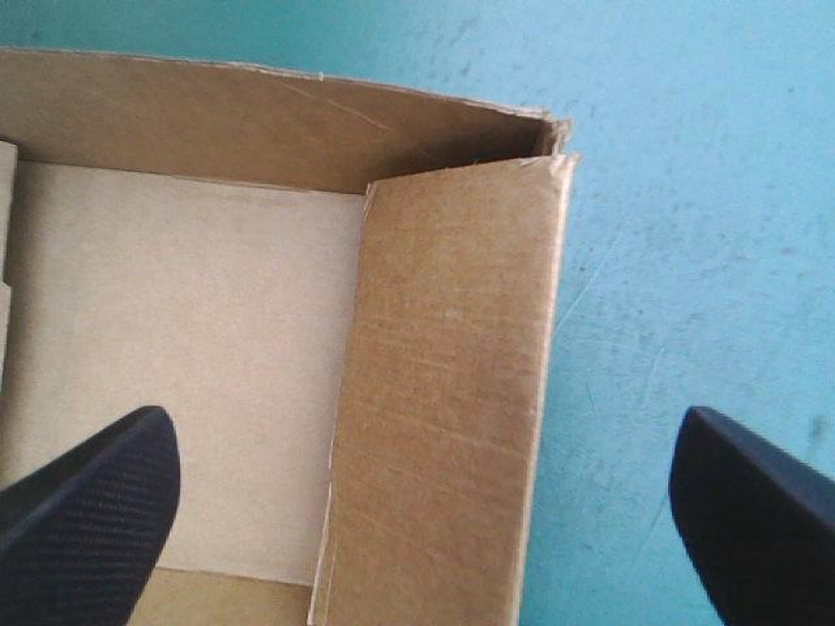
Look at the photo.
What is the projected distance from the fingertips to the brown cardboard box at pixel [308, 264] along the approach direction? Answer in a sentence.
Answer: The approach depth from the fingertips to the brown cardboard box at pixel [308, 264] is about 17.1 centimetres.
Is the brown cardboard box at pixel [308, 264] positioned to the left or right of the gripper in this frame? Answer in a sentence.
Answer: To center on the brown cardboard box at pixel [308, 264], the arm must translate left.
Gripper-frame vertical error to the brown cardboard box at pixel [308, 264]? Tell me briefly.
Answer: Shift 2.2 centimetres down.
